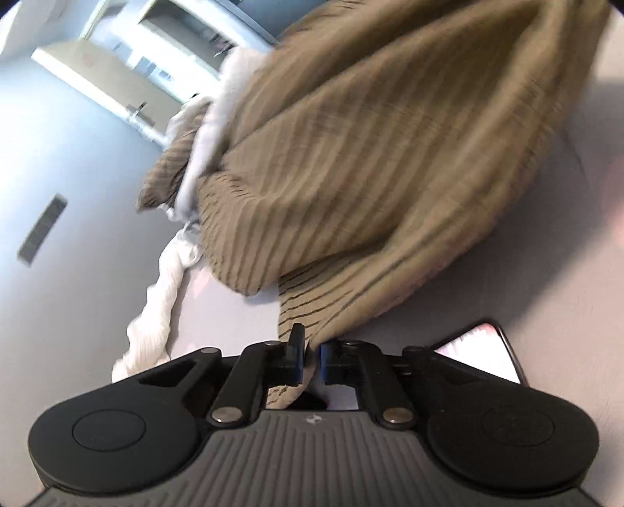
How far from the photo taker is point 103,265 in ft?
3.928

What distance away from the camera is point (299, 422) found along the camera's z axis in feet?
0.187

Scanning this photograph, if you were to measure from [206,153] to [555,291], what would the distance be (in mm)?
327

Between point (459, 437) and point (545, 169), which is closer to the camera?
point (459, 437)

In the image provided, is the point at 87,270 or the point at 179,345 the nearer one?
the point at 179,345

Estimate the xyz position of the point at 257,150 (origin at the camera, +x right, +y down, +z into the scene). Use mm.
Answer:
(-45, -88, 217)

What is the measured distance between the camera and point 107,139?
1.394 meters

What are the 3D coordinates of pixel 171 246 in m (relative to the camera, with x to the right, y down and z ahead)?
(-0.290, -0.029, 0.543)

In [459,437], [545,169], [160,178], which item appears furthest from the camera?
[160,178]

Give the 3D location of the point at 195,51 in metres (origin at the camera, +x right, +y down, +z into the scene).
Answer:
(-1.496, -2.653, 2.744)

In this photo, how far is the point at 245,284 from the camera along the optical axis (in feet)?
0.874

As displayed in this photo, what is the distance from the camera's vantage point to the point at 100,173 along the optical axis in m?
1.317

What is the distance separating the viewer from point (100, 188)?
1299 mm

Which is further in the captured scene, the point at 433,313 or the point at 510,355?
the point at 433,313

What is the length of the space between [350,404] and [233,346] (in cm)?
17.5

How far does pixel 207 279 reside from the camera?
45.2cm

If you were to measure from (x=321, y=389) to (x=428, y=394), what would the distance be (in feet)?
0.518

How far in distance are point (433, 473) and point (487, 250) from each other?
0.167 meters

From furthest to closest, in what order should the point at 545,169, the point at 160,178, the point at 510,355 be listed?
the point at 160,178
the point at 545,169
the point at 510,355

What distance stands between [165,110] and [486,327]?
2487mm

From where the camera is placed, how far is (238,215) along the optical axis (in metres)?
0.231

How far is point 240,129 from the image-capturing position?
0.750 feet

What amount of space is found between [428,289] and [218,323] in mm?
276
